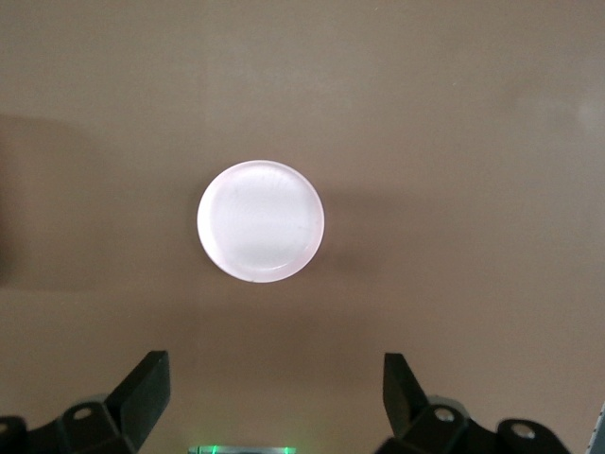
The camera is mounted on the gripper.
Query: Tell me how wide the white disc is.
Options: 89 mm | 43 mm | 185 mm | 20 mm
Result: 185 mm
